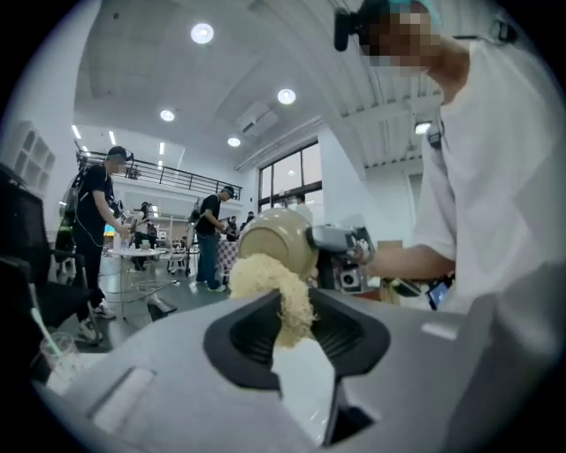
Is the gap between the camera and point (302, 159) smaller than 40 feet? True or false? True.
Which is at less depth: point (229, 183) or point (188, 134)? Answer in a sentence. That's point (188, 134).
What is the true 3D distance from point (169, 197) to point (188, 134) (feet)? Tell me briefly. roughly 9.5 feet
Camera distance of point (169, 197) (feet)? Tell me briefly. Roughly 13.7 feet.
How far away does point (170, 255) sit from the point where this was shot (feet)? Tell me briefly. Around 7.6 feet.
